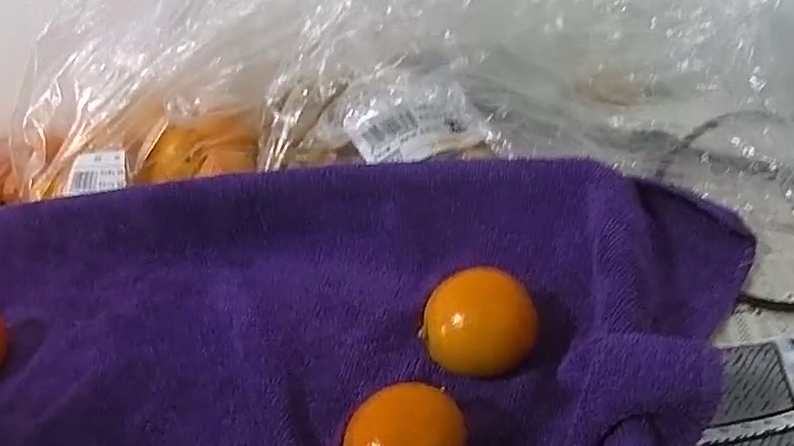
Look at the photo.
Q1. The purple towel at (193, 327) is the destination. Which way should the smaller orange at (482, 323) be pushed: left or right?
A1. Left

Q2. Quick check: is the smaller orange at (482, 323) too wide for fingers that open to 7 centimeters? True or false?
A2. False

